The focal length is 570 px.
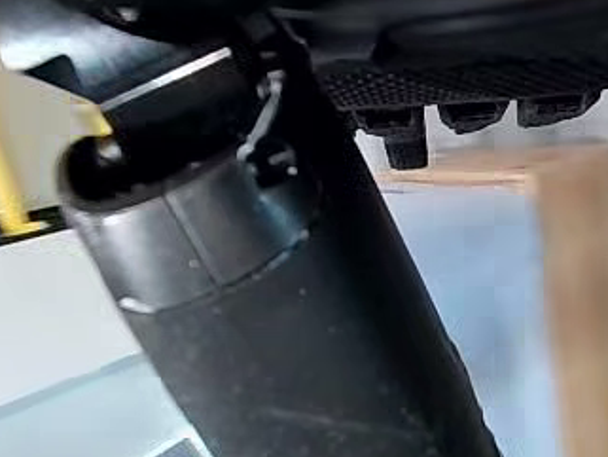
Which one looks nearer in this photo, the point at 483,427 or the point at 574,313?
the point at 483,427

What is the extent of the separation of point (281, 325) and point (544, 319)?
0.63 metres

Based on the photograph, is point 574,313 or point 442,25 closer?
point 442,25

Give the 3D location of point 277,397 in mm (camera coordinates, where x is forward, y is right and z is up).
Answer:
(62, -3, -18)

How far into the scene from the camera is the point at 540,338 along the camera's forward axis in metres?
0.62

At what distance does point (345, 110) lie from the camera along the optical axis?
9.4cm

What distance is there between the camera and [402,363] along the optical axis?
6.3 centimetres

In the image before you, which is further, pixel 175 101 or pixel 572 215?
pixel 572 215

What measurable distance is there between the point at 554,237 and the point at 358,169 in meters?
0.61

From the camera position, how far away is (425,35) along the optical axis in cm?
6.0

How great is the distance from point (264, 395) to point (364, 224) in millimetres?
21

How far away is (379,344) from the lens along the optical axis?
6.2cm

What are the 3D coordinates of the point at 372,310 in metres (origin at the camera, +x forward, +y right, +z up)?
(0.061, 0.008, -0.009)

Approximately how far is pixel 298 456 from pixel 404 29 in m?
0.05

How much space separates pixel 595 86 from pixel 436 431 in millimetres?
55

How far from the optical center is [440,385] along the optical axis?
0.07 m

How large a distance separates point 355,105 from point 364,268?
37mm

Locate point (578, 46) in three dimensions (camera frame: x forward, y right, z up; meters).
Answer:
(0.063, 0.032, 0.021)

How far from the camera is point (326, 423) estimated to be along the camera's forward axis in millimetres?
63

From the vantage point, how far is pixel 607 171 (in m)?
0.65

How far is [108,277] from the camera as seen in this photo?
62 millimetres
